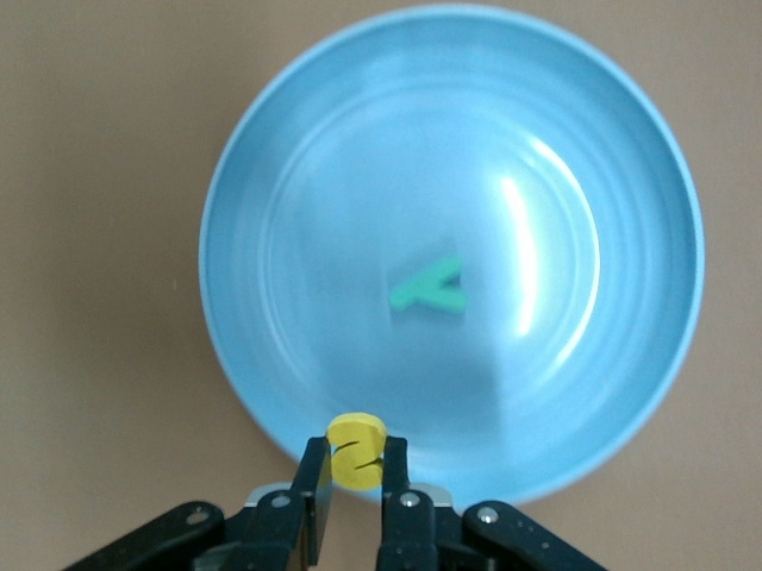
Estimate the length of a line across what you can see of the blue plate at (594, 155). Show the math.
Actual span ≈ 19.5 cm
Edge pixels: (214, 178), (695, 322)
Span in pixels = √((695 − 214)² + (322 − 178)²) = 502 px
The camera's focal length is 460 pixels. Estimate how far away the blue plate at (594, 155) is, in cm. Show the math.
Distance = focal length × actual span ÷ span in pixels = 460 × 19.5 ÷ 502 = 17.9 cm
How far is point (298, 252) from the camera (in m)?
0.209
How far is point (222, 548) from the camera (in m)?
0.106
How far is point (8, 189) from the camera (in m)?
0.243
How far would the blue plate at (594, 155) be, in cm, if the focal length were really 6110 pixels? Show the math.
Distance = focal length × actual span ÷ span in pixels = 6110 × 19.5 ÷ 502 = 237.3 cm
